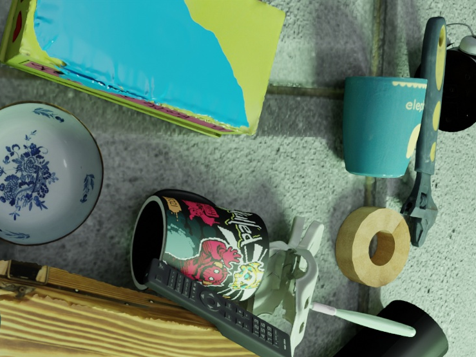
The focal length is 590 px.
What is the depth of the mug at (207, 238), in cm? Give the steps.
Endpoints: (129, 247), (269, 247)
Actual size ≈ 12.6 cm
Apparent size = 269 − 129 = 140 px
Distance from the camera = focal length × actual size / apparent size = 590 × 12.6 / 140 = 53.1 cm
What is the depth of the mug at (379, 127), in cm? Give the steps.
Endpoints: (384, 77), (384, 178)
Actual size ≈ 11.2 cm
Apparent size = 178 − 77 = 101 px
Distance from the camera = focal length × actual size / apparent size = 590 × 11.2 / 101 = 65.4 cm
